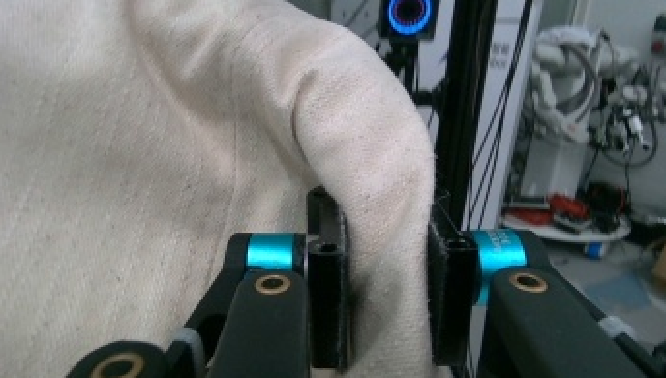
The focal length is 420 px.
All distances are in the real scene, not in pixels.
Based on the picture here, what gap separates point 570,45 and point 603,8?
0.936 meters

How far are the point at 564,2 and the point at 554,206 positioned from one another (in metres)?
1.632

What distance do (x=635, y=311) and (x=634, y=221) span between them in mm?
955

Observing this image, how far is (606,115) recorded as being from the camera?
2617 millimetres

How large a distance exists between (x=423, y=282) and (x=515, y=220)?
112.33 inches

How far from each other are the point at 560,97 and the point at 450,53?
180.8 centimetres

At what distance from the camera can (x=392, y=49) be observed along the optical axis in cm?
109.3

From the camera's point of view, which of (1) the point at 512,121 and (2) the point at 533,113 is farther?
(2) the point at 533,113

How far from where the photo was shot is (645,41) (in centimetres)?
287.9

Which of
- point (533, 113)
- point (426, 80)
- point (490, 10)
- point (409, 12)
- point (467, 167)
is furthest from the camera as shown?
point (533, 113)

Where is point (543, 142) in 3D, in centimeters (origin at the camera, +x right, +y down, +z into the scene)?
(135.7, -30.0, 272.4)

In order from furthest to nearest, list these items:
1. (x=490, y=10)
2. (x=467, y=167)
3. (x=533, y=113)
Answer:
(x=533, y=113), (x=467, y=167), (x=490, y=10)

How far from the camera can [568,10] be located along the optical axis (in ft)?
10.592

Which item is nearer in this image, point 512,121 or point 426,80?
point 426,80

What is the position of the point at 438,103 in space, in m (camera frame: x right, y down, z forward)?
(0.302, -0.244, 1.214)

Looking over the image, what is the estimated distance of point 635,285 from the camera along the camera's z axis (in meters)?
2.245

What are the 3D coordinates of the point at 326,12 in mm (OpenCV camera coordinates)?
(-45, -1161, 2802)

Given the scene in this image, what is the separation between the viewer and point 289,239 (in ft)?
0.288

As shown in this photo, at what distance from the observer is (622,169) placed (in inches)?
117.52

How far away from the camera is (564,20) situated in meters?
3.236

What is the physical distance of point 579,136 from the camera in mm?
2470

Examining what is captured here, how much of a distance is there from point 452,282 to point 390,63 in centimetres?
108.8

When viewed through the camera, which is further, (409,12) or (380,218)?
(409,12)
